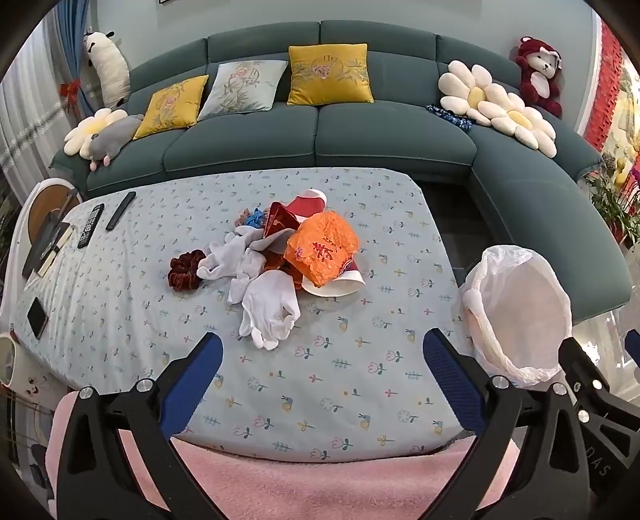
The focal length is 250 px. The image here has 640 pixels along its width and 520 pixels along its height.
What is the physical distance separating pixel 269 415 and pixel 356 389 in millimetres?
114

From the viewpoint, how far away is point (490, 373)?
0.845 feet

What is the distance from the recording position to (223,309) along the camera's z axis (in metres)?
0.35

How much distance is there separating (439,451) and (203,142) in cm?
121.7

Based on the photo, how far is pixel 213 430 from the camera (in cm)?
23.6

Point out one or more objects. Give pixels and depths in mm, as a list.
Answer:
- orange wrapper [324,248]: 326 mm
- floral cloth [340,400]: 266 mm

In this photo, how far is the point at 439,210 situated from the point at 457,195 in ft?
0.71

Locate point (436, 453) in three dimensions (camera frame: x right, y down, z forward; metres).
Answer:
(0.148, 0.248, 0.216)

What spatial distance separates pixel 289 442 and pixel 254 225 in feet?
1.12

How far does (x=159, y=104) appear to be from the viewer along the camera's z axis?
3.240 feet

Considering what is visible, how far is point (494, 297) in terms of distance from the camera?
1.440 ft

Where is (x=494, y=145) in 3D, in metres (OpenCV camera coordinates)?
(0.769, -0.504, 0.804)

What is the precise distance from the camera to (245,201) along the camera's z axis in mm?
514

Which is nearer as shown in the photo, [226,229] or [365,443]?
[365,443]

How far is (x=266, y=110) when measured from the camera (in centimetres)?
100.0

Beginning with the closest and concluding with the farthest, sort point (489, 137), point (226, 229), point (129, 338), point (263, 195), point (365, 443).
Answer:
point (365, 443) → point (129, 338) → point (226, 229) → point (263, 195) → point (489, 137)

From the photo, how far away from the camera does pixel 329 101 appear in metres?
1.05

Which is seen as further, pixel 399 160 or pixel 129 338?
pixel 399 160
